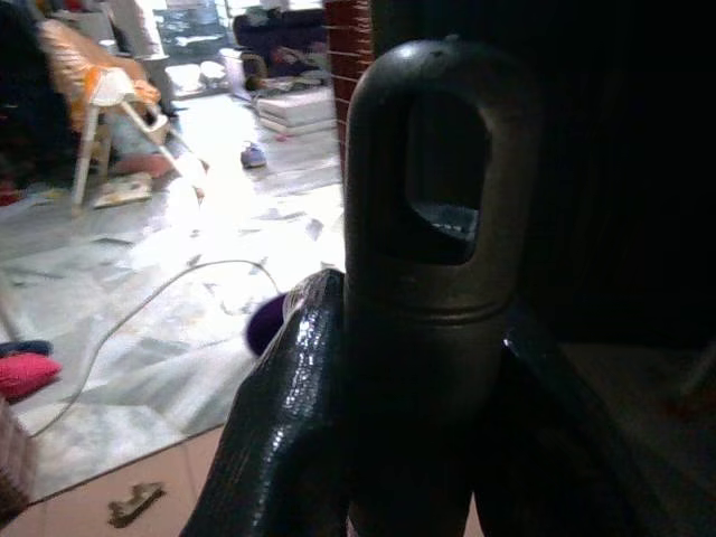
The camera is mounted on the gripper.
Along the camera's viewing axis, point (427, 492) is 3 inches out.
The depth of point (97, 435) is 43 inches.
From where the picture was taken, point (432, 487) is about 3 inches away.
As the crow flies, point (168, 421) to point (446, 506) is 47 inches.
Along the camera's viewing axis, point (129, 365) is 52 inches out.
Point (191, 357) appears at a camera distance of 52 inches.
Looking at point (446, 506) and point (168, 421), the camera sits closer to point (446, 506).
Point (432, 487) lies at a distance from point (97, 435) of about 50 inches.
